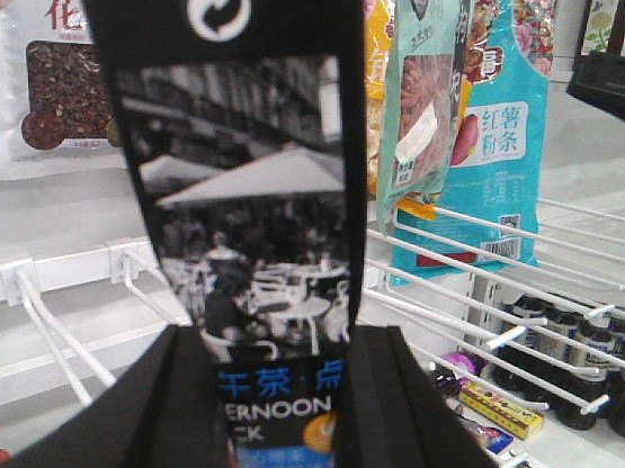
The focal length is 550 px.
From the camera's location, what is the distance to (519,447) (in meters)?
0.856

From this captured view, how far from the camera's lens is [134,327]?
1.827 ft

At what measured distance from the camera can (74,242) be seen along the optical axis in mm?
495

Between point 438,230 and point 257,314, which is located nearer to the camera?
point 257,314

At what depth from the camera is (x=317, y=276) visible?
8.4 cm

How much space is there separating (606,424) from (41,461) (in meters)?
1.041

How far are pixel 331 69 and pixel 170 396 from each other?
0.062 m

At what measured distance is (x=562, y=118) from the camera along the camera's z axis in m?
0.909

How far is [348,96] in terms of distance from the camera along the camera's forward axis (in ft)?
0.228

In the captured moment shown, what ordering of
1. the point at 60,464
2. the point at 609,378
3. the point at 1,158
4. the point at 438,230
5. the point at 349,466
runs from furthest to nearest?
the point at 609,378
the point at 438,230
the point at 1,158
the point at 349,466
the point at 60,464

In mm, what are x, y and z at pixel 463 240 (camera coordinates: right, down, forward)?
(195, 8, 734)

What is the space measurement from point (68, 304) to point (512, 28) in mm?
571

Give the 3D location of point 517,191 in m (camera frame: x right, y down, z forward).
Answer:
(0.261, -0.054, 0.729)

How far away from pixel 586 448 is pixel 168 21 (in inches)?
38.88

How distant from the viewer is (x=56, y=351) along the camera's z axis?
1.264 feet

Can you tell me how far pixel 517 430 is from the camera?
2.866 ft

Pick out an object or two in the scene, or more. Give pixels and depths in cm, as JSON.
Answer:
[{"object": "black cardboard box", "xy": [240, 179], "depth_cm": 7.4}]

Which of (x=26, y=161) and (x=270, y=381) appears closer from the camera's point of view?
(x=270, y=381)
